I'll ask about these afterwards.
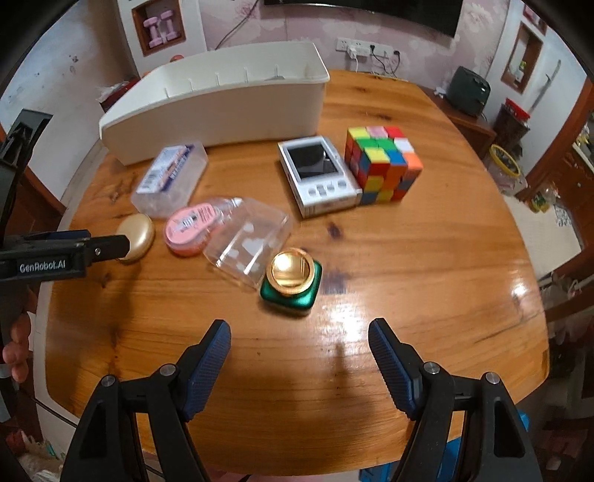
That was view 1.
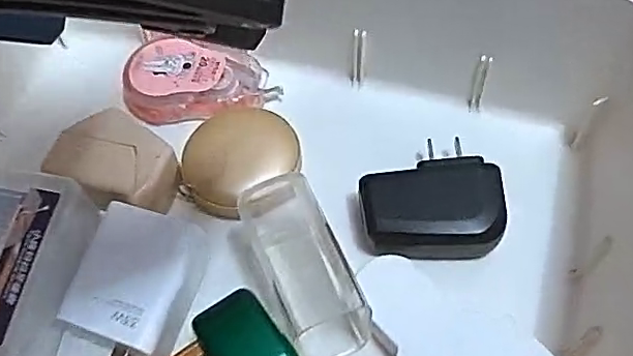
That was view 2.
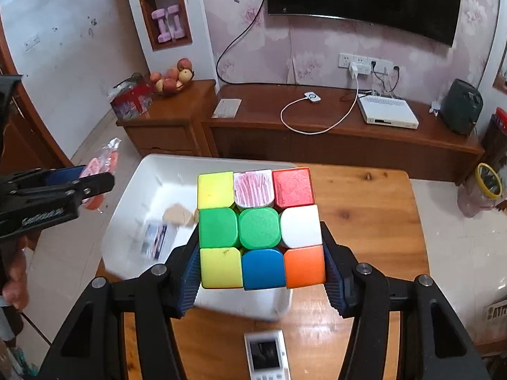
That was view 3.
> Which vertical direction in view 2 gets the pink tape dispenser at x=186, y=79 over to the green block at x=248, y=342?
down
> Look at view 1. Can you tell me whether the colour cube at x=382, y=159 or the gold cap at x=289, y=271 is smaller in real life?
the gold cap
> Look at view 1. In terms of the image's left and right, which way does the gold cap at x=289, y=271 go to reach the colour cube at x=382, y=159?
right
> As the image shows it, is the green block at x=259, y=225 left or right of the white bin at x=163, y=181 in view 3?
right
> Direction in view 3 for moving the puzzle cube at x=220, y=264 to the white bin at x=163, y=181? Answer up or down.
up
